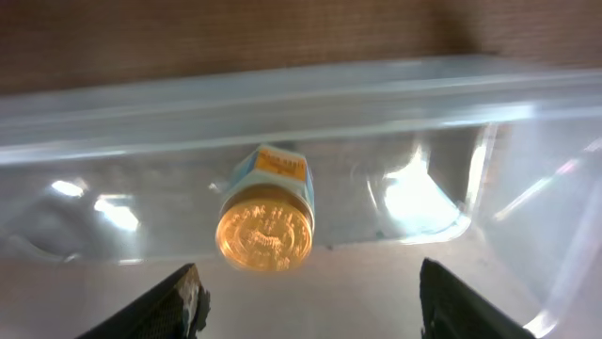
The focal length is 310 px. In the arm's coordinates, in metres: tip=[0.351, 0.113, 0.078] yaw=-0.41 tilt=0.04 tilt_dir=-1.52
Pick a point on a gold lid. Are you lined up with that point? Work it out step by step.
Gold lid: pixel (264, 235)
Spot straight below the gripper: (297, 223)
Offset right in the picture ~ -0.013 m
Offset up in the picture ~ -0.006 m
Picture right, in the arm's axes = (cos(yaw), sin(yaw)) = (cos(-0.41), sin(-0.41)) = (0.917, -0.399)
Picture up, in the arm's axes = (-sin(yaw), cos(yaw)) = (0.399, 0.917)
Move = offset right * picture right + offset up * picture up = -0.013 * (0.917, -0.399) + (-0.006) * (0.399, 0.917) = (-0.014, 0.000) m
Target = tip + move = (0.351, 0.113) + (-0.014, 0.000) = (0.337, 0.113) m
Distance to move = sqrt((-0.014)**2 + 0.000**2) = 0.014 m
Lined up (within 0.02 m)? 0.014 < 0.02, so yes
